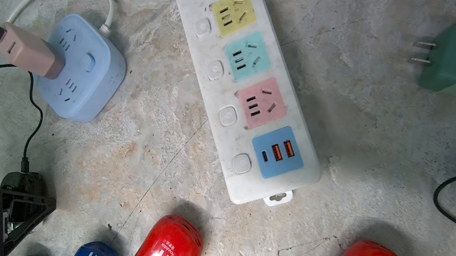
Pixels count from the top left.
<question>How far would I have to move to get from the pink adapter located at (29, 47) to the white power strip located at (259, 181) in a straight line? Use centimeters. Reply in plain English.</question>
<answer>The white power strip lies at a distance from the pink adapter of about 25.1 cm.</answer>
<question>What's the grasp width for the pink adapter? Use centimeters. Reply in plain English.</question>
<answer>The breadth of the pink adapter is about 3.4 cm.</answer>
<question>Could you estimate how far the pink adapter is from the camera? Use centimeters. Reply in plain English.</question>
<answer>The z-distance from the camera to the pink adapter is 21.6 cm.</answer>
